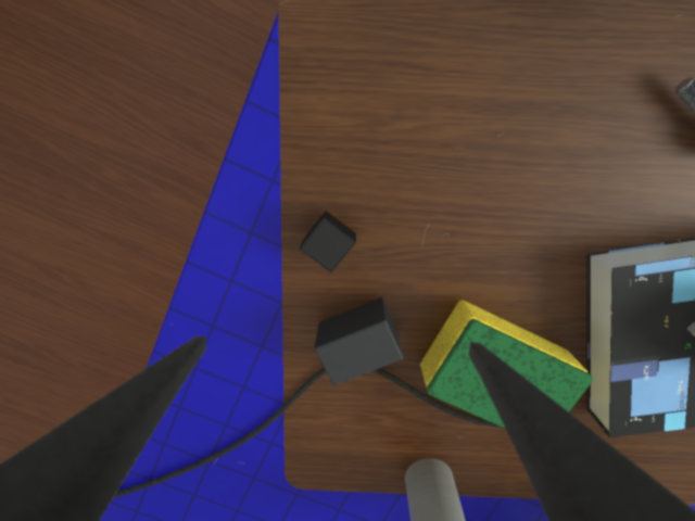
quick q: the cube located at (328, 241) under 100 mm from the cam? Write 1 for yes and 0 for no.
0
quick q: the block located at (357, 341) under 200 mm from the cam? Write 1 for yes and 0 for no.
0
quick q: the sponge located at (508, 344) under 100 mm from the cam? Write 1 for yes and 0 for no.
0
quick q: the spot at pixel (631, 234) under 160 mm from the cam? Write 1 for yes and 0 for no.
0
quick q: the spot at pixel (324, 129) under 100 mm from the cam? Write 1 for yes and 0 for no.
0
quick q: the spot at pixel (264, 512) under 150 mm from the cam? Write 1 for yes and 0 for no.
0
